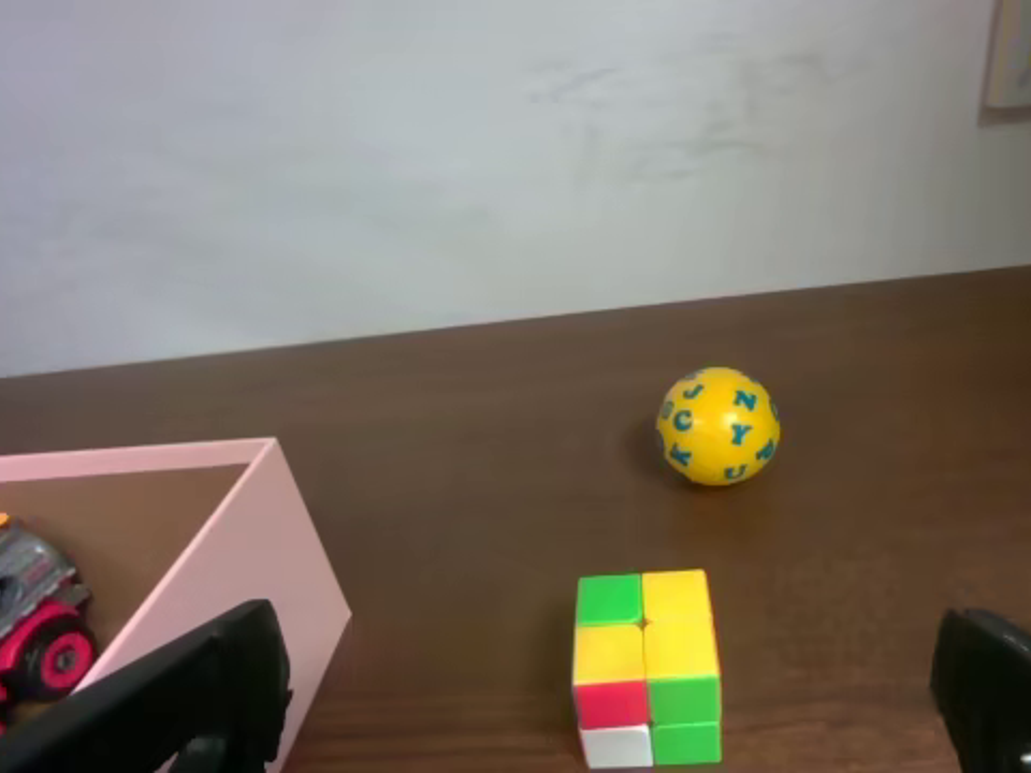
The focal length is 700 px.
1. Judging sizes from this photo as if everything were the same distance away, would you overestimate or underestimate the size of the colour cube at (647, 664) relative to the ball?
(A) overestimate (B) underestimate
(A) overestimate
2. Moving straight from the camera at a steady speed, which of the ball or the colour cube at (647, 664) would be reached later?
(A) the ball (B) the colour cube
(A) the ball
